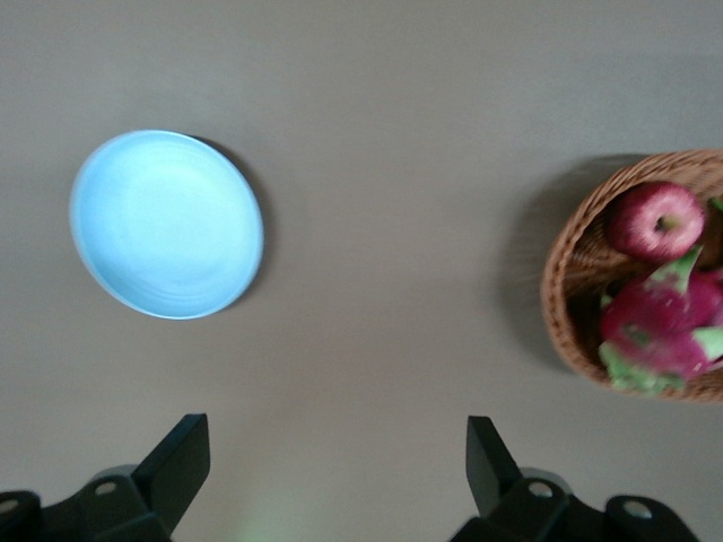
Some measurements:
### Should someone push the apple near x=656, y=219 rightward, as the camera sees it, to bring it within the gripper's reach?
No

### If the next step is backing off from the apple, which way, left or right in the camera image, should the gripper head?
Left

